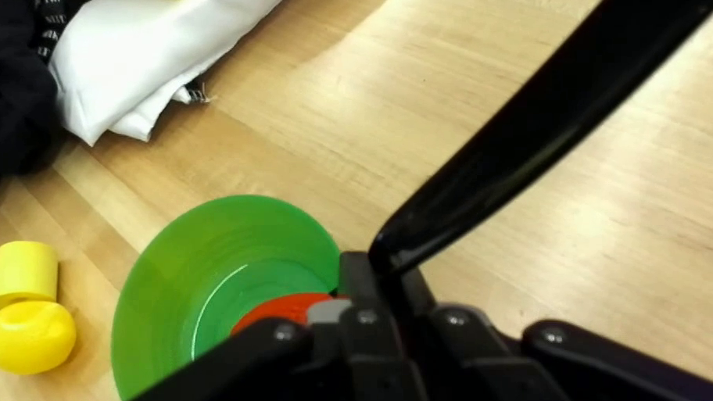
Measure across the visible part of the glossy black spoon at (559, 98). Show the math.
Physical span ≈ 1.4 cm
Edge pixels: (535, 73), (592, 131)
Span in the image = √((592 − 535)² + (131 − 73)²) = 81 px
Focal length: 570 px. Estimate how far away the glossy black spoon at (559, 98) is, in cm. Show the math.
Depth = focal length × physical span / span in the image = 570 × 1.4 / 81 = 9.9 cm
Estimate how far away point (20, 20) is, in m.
0.413
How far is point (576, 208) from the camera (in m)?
0.251
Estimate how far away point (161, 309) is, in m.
0.303
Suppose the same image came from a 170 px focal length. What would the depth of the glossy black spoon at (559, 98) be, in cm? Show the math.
Depth = focal length × physical span / span in the image = 170 × 1.4 / 81 = 2.9 cm
